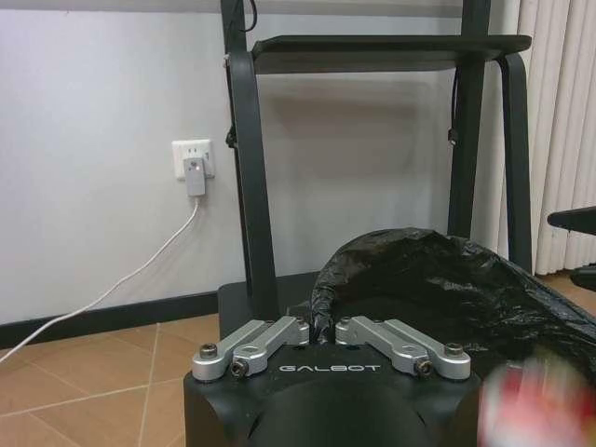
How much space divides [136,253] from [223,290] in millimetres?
219

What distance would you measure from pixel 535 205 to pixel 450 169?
22.7 centimetres

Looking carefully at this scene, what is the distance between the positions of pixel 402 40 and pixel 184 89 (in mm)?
462

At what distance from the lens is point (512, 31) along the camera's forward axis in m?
0.81

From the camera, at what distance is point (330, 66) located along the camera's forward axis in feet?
2.34

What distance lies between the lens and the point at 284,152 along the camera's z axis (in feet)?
2.90

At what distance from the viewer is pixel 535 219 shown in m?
0.95

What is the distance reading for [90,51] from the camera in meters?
0.72

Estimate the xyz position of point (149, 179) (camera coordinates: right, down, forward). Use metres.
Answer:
(-0.333, -0.111, 0.818)

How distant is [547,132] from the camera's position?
2.906ft

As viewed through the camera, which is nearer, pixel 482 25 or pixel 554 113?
pixel 482 25

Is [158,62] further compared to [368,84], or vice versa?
[368,84]

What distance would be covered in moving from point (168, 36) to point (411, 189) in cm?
69.2

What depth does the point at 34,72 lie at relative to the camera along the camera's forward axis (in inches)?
27.97

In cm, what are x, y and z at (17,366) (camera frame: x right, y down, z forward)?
(-59.1, 28.9, 76.6)

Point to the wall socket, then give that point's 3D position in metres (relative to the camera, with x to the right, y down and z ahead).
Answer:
(190, 146), at (-0.241, -0.183, 0.816)

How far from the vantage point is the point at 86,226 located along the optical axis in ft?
2.66
